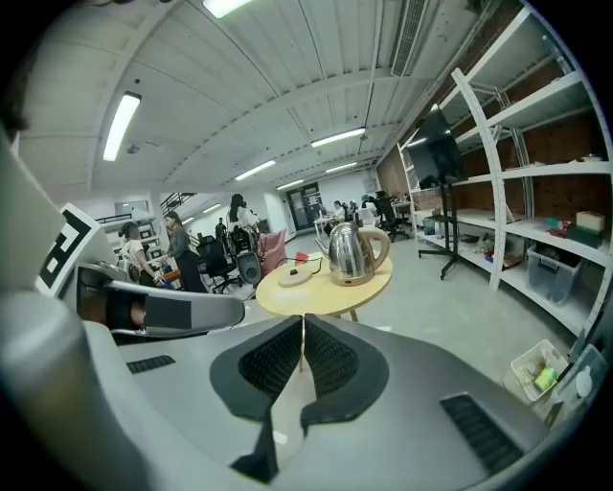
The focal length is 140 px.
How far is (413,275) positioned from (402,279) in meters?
0.15

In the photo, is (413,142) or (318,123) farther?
(318,123)

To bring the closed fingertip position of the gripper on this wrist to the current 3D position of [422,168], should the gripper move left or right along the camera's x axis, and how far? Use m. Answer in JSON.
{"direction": "right", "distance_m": 1.612}

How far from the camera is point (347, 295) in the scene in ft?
1.32

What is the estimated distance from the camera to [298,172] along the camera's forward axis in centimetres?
515.4

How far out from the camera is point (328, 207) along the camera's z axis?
17.252 ft

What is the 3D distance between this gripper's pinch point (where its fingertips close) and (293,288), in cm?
45.4

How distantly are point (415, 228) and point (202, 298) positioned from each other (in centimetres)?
344.9

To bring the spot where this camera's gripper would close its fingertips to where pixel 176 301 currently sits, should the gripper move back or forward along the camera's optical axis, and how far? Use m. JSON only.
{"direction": "back", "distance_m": 0.036}

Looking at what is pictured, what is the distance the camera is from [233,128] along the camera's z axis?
206.5cm

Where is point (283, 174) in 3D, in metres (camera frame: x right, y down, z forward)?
(-0.770, -2.600, 5.186)

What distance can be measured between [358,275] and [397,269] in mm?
1775

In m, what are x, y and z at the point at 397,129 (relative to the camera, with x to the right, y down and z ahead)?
(2.482, -3.003, 2.890)

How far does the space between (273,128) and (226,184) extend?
3.05 meters

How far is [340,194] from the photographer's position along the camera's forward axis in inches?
202.21

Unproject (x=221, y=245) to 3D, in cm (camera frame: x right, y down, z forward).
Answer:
(-177.4, 8.1, 286.8)

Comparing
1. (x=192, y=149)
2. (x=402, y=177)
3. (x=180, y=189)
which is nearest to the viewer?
(x=192, y=149)

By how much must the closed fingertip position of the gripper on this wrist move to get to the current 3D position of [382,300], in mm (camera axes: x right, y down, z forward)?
(807, 543, 1205)

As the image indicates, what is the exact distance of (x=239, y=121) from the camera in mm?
1924

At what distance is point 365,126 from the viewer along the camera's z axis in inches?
112.77

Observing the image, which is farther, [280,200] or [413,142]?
[280,200]

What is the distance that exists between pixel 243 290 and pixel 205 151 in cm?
295.4

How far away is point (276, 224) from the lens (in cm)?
530.3

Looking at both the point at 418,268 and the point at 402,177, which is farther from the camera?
the point at 402,177

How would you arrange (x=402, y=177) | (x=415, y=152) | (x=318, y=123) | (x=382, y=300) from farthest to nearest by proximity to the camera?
(x=402, y=177) → (x=318, y=123) → (x=415, y=152) → (x=382, y=300)

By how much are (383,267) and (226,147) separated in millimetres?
3602

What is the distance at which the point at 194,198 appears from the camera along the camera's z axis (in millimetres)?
4786
